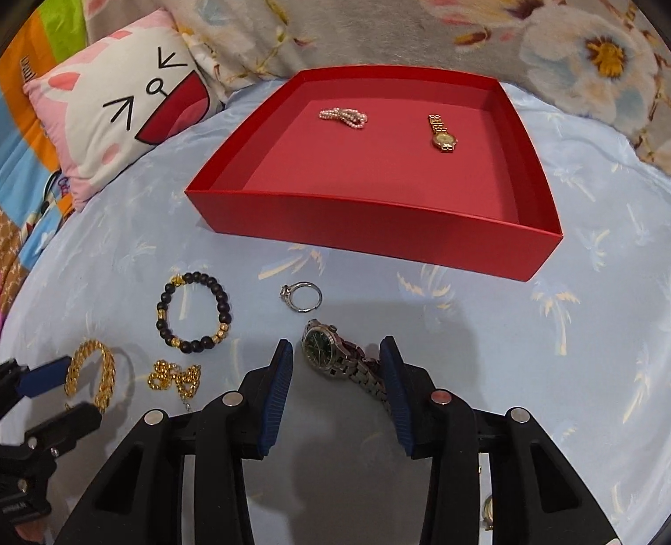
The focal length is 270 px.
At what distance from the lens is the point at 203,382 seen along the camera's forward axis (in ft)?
0.444

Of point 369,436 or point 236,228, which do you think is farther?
point 236,228

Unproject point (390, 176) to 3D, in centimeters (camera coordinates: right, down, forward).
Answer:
(4.5, -7.8, 21.0)

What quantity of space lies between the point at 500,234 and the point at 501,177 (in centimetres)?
11.3

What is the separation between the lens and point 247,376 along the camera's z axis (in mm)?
91

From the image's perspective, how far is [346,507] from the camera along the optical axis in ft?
0.296

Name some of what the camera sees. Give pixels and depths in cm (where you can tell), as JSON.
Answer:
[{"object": "gold watch", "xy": [441, 133], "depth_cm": 22.2}, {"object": "silver watch", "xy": [344, 363], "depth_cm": 12.5}, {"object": "silver ring", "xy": [301, 296]}, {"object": "gold chain", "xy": [176, 378]}, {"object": "red tray", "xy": [371, 225], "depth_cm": 14.7}]

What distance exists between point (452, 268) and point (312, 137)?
0.197m

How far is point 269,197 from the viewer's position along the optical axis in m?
0.149

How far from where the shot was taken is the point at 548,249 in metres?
0.114

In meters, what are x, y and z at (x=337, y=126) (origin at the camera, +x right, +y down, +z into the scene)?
(0.001, -0.158, 0.264)

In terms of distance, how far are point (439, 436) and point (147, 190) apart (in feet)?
1.269

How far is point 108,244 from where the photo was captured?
232mm

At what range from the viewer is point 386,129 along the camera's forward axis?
0.817 ft

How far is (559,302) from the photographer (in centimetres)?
13.2

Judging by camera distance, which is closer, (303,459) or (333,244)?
(303,459)

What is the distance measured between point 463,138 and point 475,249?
15.9 cm

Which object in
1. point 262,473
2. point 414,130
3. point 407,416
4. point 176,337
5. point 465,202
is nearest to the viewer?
point 407,416
